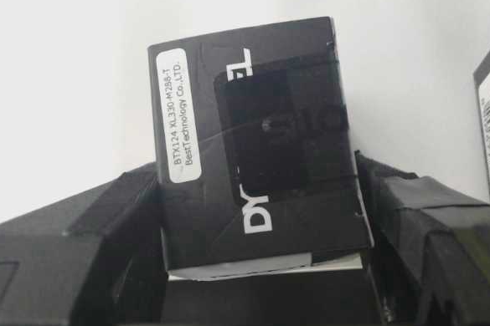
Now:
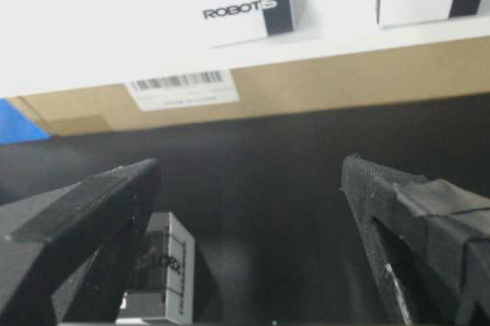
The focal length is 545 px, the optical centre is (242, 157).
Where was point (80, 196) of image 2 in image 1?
on the gripper
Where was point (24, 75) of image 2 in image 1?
out of view
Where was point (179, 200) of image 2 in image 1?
out of view
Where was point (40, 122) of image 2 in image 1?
out of view
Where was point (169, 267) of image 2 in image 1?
out of view
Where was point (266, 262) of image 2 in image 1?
out of view
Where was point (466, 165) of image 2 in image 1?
out of view
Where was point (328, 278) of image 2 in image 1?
out of view
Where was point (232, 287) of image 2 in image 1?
out of view
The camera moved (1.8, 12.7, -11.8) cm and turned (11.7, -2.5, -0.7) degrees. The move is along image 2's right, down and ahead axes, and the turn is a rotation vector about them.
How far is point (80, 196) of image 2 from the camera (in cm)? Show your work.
Match in image 1: it moves with the camera, so can't triangulate
Depth by eye ≈ 10.9 cm
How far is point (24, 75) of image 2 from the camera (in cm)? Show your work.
Match in image 1: out of view, so can't triangulate
Depth by eye ≈ 30.3 cm
